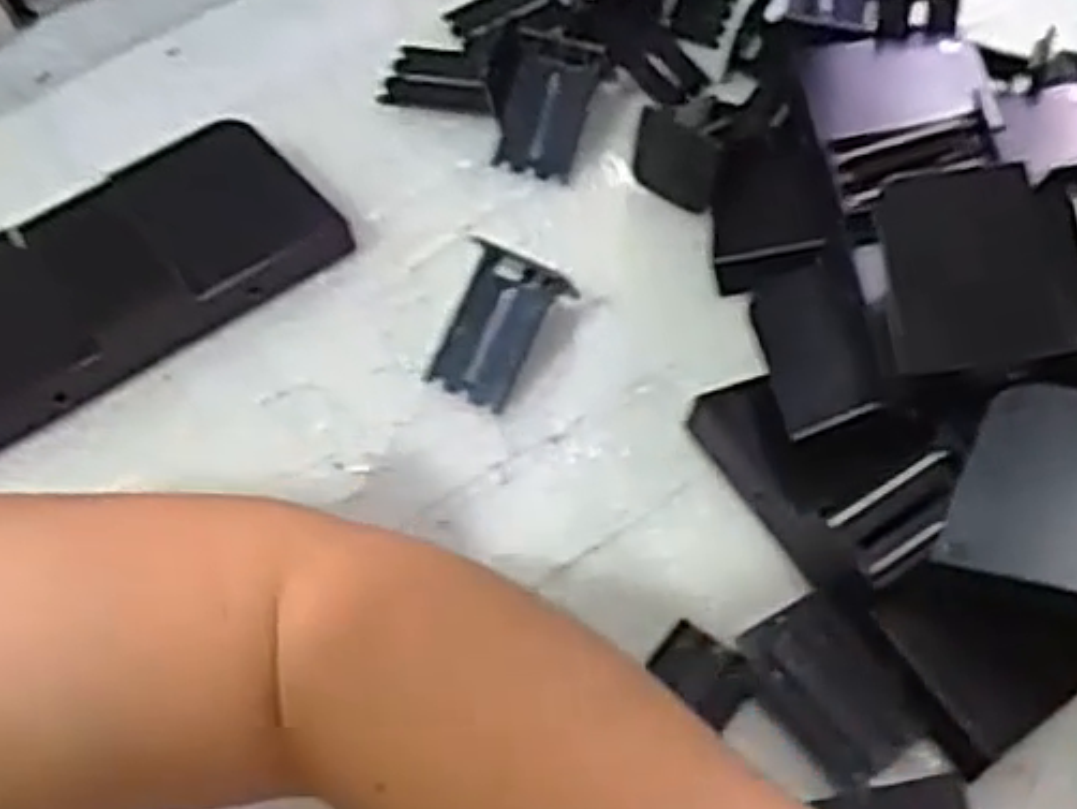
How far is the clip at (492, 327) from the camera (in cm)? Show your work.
Endpoints: (532, 258), (472, 406)
Physical size ~ 6.0 cm
Apparent size = sqrt((532 - 472)**2 + (406 - 258)**2) = 160 px
Focal length ~ 1330 px
Depth = focal length * physical size / apparent size = 1330 * 6.0 / 160 = 49.9 cm
